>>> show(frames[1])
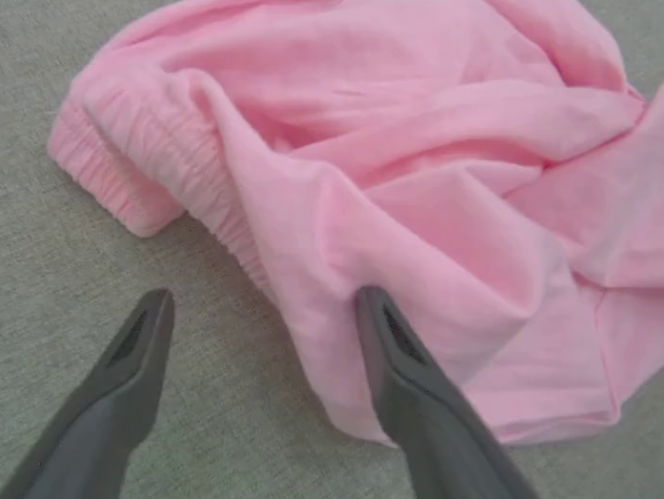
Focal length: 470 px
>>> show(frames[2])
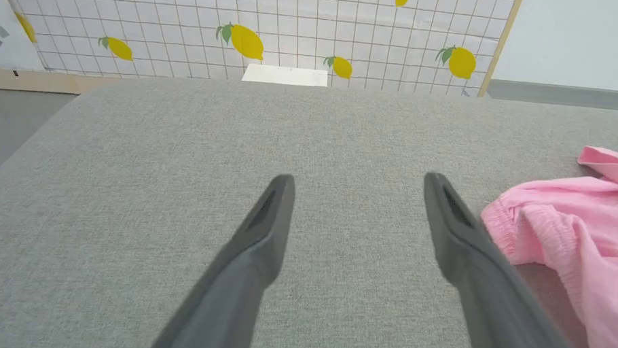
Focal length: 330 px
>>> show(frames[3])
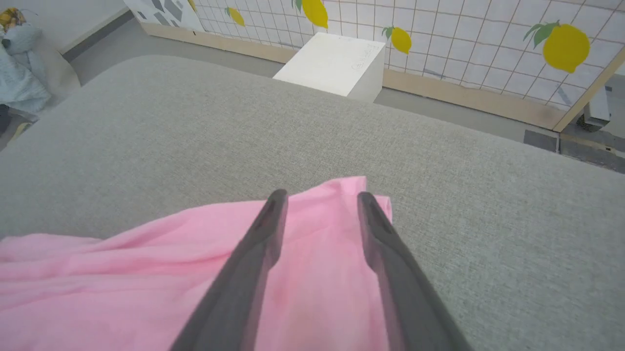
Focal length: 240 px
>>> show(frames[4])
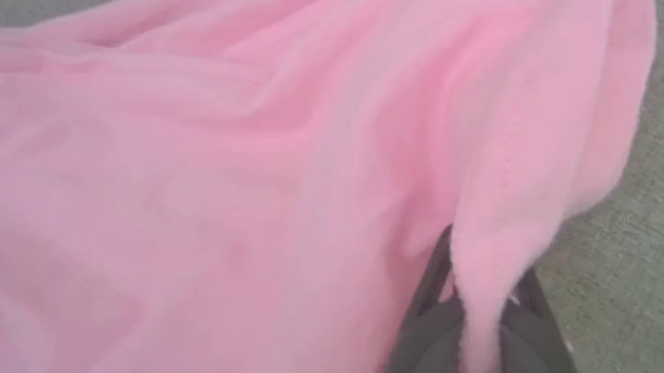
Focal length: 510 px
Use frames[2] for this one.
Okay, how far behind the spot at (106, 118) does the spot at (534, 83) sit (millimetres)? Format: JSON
{"estimate_mm": 662}
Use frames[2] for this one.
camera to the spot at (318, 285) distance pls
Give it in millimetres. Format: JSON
{"estimate_mm": 220}
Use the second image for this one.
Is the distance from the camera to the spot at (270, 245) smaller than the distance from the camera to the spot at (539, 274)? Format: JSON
{"estimate": true}
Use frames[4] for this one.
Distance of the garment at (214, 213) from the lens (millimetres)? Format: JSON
{"estimate_mm": 176}
